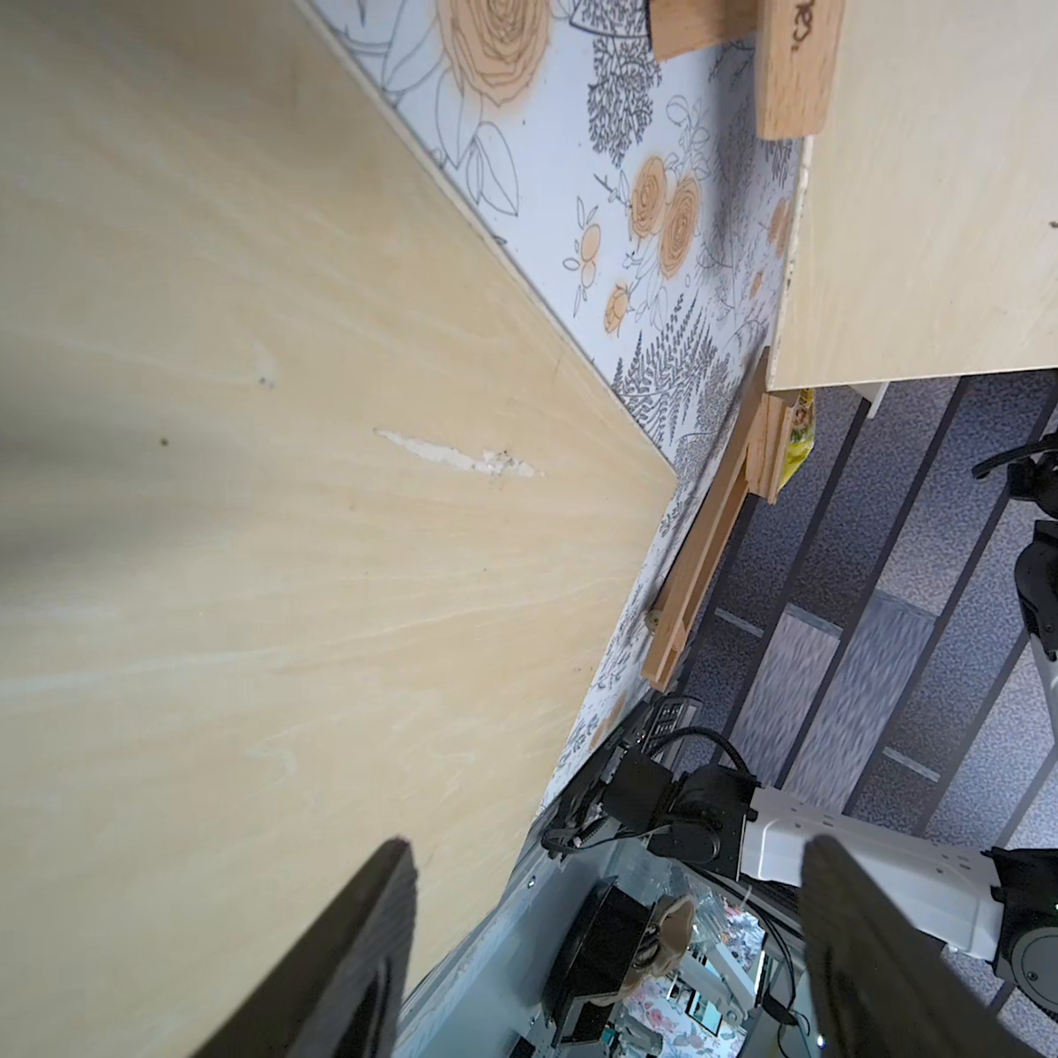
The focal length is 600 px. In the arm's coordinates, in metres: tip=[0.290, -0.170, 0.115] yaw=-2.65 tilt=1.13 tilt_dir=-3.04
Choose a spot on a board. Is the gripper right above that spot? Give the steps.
Board: at (208, 494)
Where the gripper would land: (228, 642)
Gap right in the picture: about 0.012 m (measured in the arm's xy plane; from this camera angle, the point appears left of the landing spot)
Gap up in the picture: about 0.030 m
Picture right, in the arm's axes = (cos(yaw), sin(yaw)) = (cos(-2.65), sin(-2.65)) = (-0.882, -0.472)
Picture up, in the arm's axes = (-sin(yaw), cos(yaw)) = (0.472, -0.882)
Move = gap right * picture right + gap up * picture up = 0.012 * (-0.882, -0.472) + 0.030 * (0.472, -0.882) = (0.004, -0.032) m
Goal = tip + move = (0.290, -0.170) + (0.004, -0.032) = (0.294, -0.202) m
Length of the move = sqrt(0.004^2 + (-0.032)^2) = 0.032 m
Lined up (within 0.02 m)? 0.032 >= 0.02, so no
